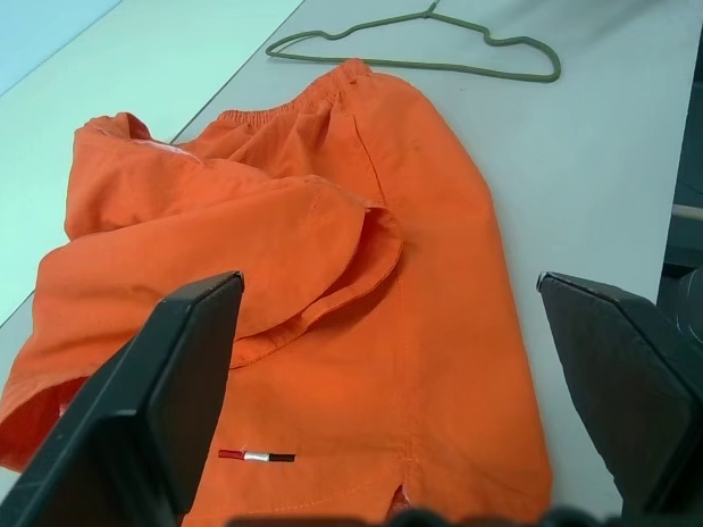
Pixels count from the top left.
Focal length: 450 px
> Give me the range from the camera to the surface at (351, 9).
About 46.2 cm
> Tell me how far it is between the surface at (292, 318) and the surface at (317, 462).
About 6.8 cm
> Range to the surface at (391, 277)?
About 22.5 cm
